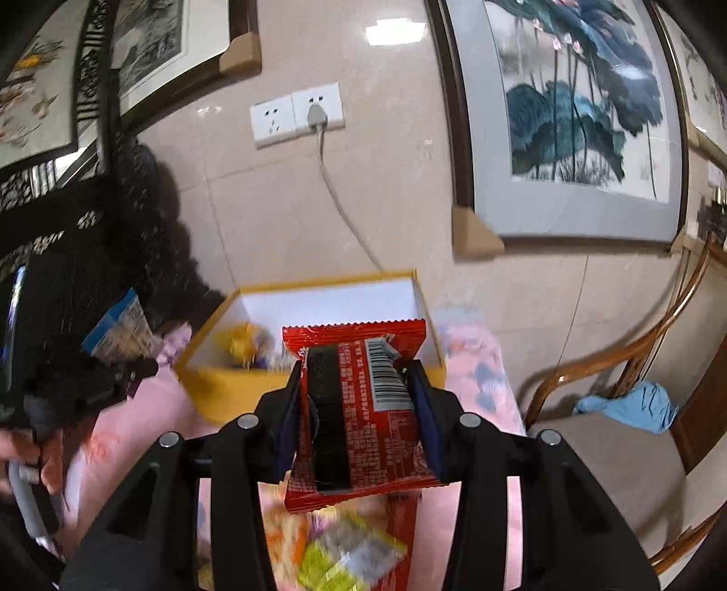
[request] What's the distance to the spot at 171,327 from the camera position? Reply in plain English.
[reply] 58.6 centimeters from the camera.
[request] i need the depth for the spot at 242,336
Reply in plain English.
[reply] I'd estimate 42.0 centimeters.
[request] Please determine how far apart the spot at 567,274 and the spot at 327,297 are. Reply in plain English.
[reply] The distance is about 50.8 centimeters.
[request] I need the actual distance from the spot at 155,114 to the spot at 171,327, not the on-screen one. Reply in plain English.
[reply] 52.7 centimeters or so.
